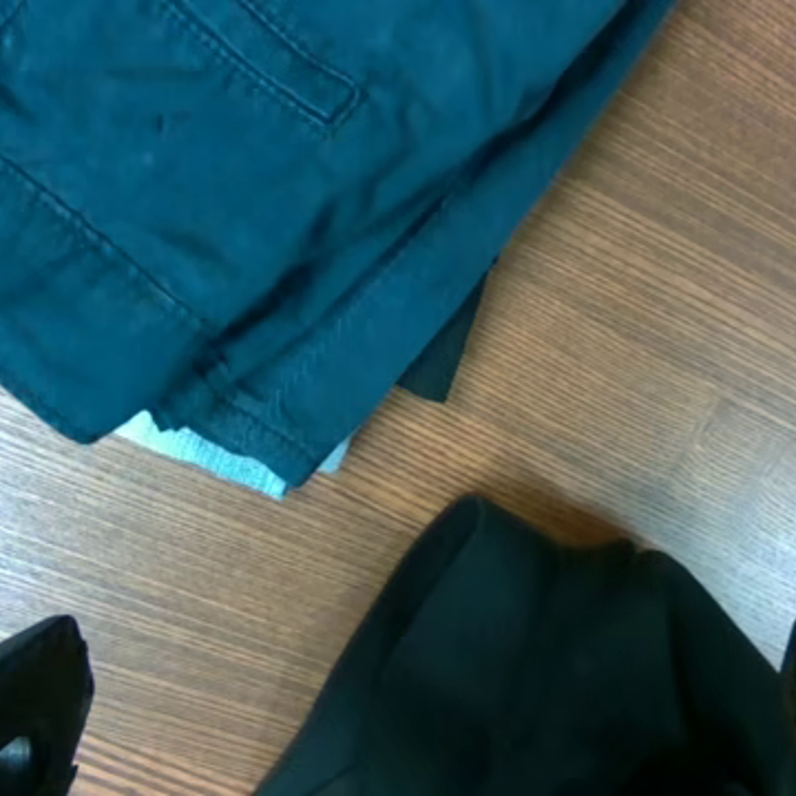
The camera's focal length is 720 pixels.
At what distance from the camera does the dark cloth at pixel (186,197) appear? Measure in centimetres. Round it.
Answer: 16
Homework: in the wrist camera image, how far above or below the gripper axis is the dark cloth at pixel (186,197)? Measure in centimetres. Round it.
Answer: 4 up
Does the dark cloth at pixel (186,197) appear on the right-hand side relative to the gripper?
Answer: No.
